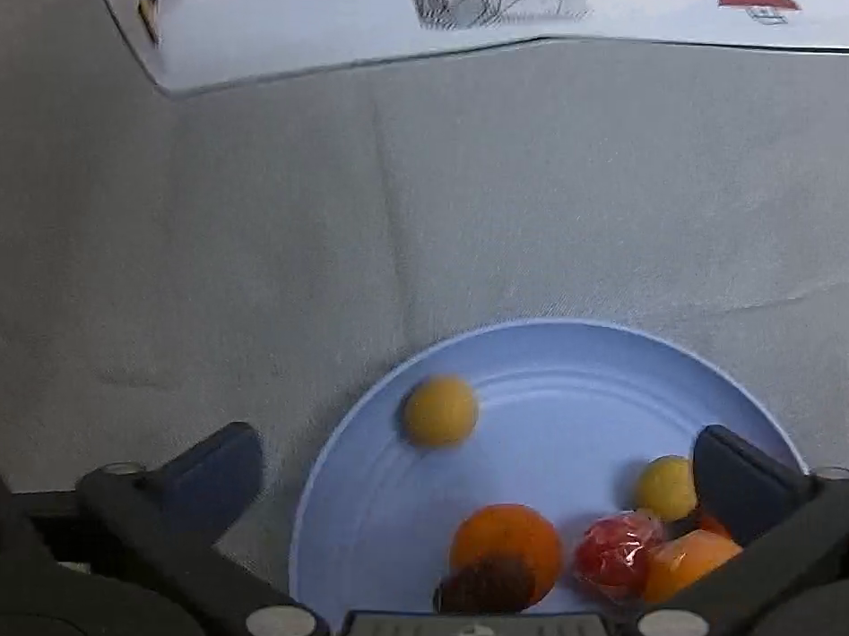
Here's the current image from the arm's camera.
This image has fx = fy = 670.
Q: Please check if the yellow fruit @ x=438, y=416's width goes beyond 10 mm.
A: Yes.
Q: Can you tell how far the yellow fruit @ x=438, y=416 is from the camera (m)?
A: Roughly 0.257 m.
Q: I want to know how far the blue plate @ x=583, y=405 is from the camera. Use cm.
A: The depth is 28.4 cm.
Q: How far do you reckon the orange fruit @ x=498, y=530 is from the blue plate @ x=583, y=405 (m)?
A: My estimate is 0.077 m.
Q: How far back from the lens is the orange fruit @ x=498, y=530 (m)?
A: It's roughly 0.227 m from the lens.
